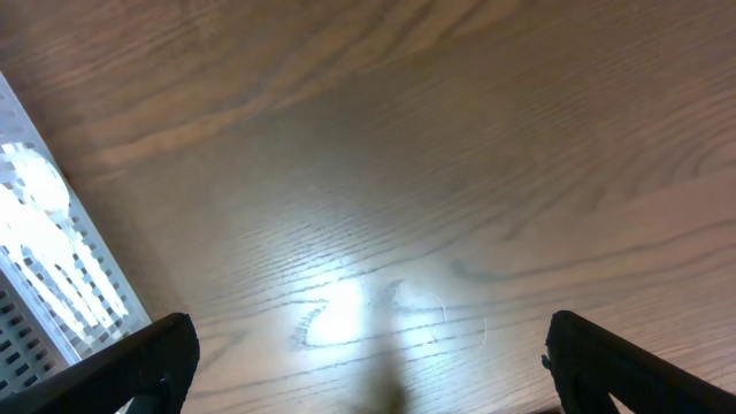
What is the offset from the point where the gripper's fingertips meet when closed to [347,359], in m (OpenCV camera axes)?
(-0.017, 0.120, 0.280)

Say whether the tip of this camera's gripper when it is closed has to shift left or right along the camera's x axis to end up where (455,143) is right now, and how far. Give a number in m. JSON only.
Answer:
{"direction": "right", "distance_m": 0.076}

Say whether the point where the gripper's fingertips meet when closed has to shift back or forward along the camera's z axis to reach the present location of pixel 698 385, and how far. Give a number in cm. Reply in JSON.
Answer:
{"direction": "back", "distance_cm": 3.7}

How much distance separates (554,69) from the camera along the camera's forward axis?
291 millimetres

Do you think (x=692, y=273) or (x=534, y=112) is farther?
(x=692, y=273)

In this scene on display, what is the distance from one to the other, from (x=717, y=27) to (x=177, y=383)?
1.327ft

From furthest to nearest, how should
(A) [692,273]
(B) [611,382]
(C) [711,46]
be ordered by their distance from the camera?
(A) [692,273]
(C) [711,46]
(B) [611,382]

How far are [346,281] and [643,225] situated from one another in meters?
0.269

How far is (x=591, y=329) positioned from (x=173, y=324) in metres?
0.093

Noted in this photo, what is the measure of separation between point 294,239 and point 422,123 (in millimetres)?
151

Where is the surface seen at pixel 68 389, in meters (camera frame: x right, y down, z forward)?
(-0.046, 0.029, 0.058)

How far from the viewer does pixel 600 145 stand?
1.007ft

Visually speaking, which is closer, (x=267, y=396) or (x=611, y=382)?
(x=611, y=382)

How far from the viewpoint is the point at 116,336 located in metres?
0.348

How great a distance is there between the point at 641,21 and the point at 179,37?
354mm

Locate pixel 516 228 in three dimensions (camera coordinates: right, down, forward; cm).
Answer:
(13.5, 2.0, 33.0)

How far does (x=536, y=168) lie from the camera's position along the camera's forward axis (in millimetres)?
314

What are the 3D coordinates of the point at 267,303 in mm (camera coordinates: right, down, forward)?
(-93, 94, 358)

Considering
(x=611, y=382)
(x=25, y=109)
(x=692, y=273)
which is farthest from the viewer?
(x=692, y=273)

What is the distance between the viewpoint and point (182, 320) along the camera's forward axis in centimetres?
9.0

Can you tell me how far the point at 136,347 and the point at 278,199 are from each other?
258mm

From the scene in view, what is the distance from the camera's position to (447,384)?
38.2cm

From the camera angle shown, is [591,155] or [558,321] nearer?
[558,321]

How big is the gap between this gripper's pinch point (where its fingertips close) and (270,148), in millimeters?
247

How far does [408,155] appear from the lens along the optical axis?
313 mm

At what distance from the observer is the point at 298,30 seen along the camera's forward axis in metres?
0.287

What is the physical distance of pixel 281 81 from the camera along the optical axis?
0.977 ft
